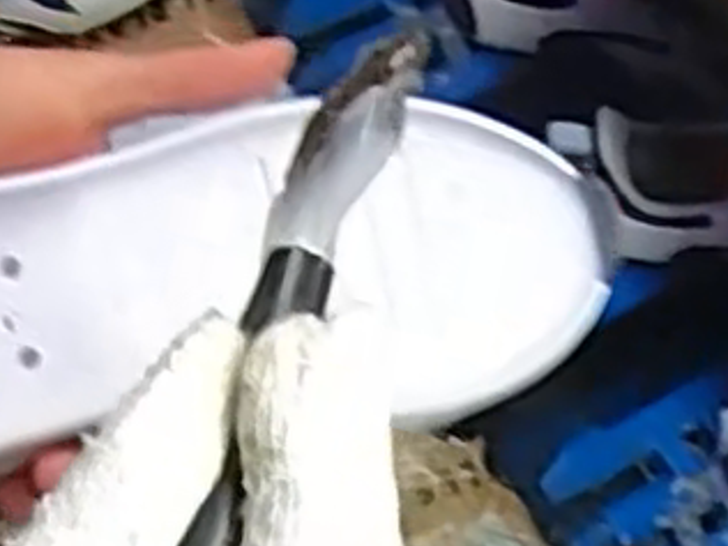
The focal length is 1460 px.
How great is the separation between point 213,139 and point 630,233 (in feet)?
1.279

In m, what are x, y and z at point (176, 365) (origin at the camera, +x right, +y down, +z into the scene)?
(-0.035, 0.017, 0.274)

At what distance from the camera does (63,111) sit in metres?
0.399

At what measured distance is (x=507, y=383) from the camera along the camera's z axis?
383mm

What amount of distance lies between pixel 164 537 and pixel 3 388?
12.6cm

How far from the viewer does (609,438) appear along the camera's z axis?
0.743m

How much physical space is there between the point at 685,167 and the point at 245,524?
503mm

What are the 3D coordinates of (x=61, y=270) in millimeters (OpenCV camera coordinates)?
(-81, -1, 385)

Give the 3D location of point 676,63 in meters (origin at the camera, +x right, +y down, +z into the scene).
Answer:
(0.162, -0.110, 0.788)

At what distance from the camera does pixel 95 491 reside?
264 millimetres

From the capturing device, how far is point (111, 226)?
15.21 inches

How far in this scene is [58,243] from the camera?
386mm

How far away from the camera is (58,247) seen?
0.386 meters

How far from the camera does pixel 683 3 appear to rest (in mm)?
739

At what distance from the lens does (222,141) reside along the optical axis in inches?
15.45

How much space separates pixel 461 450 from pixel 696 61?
0.244m
